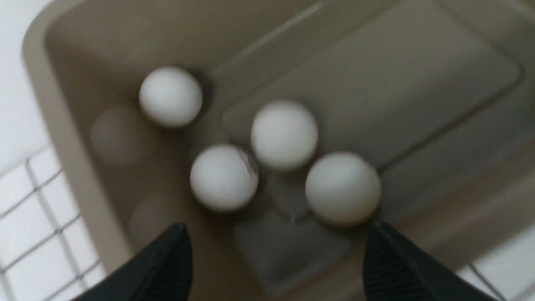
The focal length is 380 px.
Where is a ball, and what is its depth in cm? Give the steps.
Position in the image: (342, 186)
Edges: (305, 189), (380, 189)
Size in pixels = 380 - 305 = 75 px
Physical size: about 3.9 cm
Depth = focal length * physical size / size in pixels = 380 * 3.9 / 75 = 19.8 cm
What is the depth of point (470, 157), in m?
0.212
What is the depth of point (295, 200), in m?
0.222
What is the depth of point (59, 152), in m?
0.159
